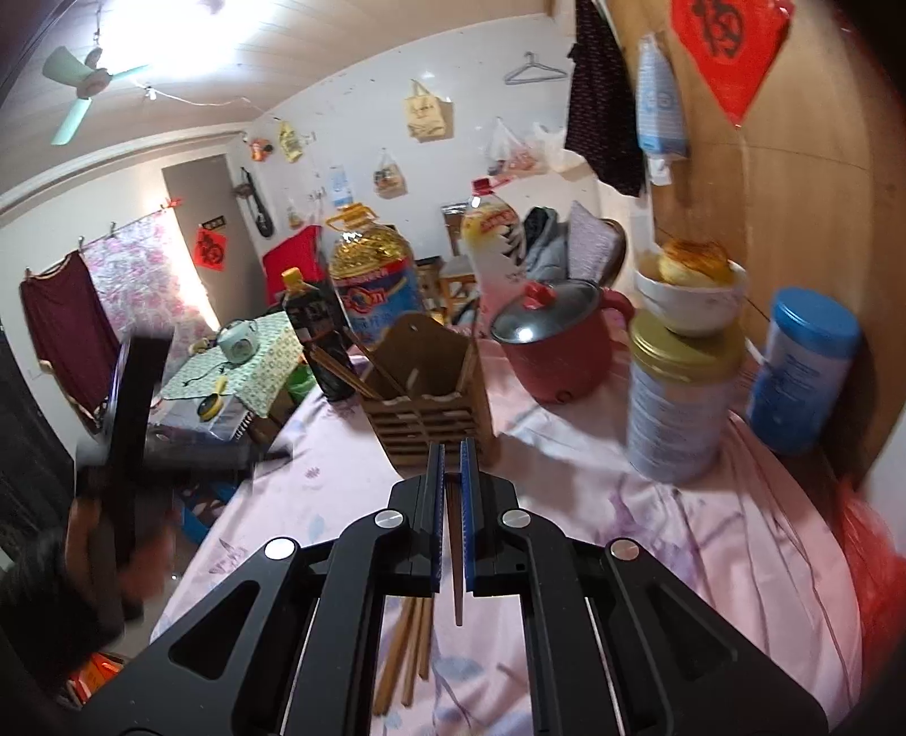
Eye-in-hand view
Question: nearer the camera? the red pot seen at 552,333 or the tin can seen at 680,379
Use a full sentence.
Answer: Comparing the red pot seen at 552,333 with the tin can seen at 680,379, the nearer to the camera is the tin can.

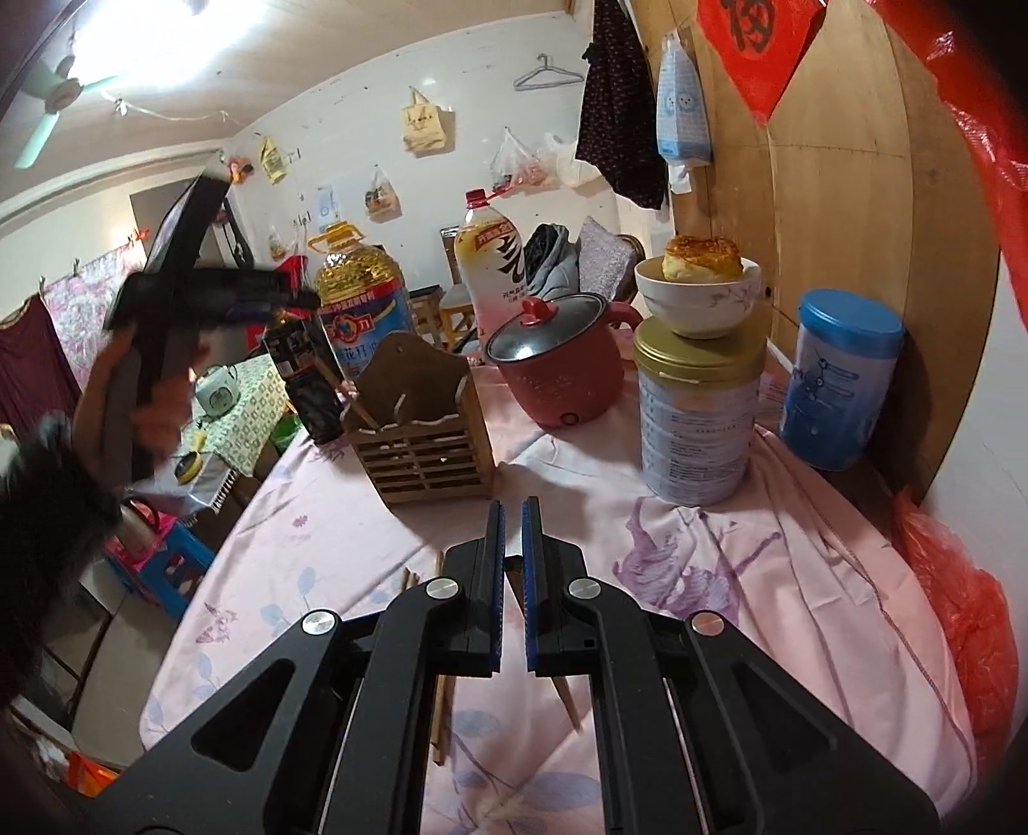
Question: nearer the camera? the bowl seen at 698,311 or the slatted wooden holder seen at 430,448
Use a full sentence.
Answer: Comparing the bowl seen at 698,311 with the slatted wooden holder seen at 430,448, the nearer to the camera is the bowl.

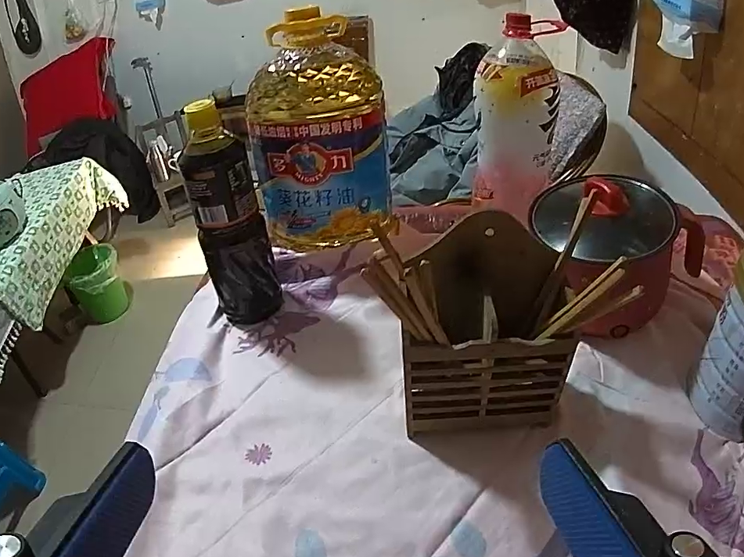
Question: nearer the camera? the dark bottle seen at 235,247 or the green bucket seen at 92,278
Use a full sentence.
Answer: Comparing the dark bottle seen at 235,247 with the green bucket seen at 92,278, the nearer to the camera is the dark bottle.

